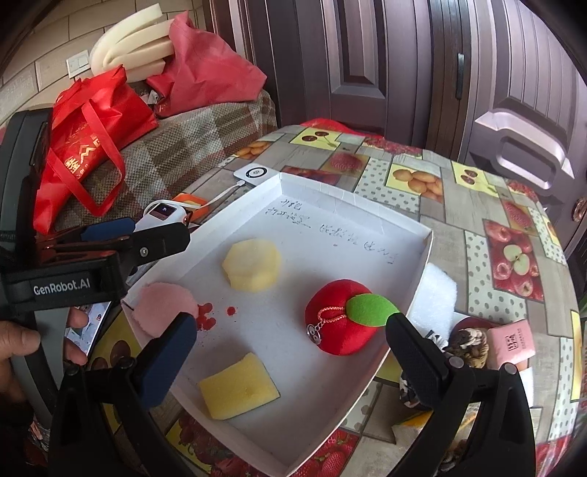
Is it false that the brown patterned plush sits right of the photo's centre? No.
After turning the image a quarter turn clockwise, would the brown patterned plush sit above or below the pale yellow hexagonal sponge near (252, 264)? Below.
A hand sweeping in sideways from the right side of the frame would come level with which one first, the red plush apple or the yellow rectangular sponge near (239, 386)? The red plush apple.
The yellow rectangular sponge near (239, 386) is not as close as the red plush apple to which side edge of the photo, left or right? Right.
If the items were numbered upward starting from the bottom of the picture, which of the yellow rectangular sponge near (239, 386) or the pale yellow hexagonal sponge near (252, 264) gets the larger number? The pale yellow hexagonal sponge.
